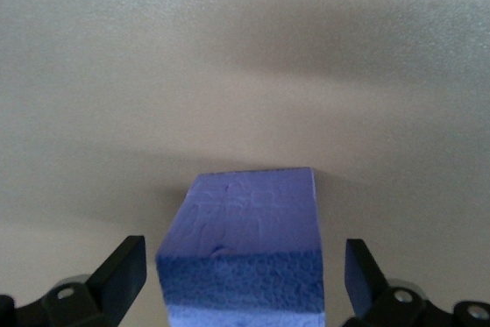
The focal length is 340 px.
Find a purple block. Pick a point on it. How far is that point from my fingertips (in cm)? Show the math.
Where the fingertips would meet: pixel (246, 255), depth ≈ 16.4 cm
Purple block: pixel (240, 264), depth ≈ 11.7 cm
Ahead = object depth - fingertip depth = 11.7 - 16.4 = -4.7 cm
Right of the fingertips ≈ 0.1 cm
Down from the fingertips ≈ -1.5 cm
Distance = √(ahead² + right² + down²) = √((-4.7)² + 0.1² + (-1.5)²) = 4.9 cm
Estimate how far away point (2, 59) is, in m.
0.156
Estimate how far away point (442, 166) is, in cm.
16.8
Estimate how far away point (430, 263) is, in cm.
18.9
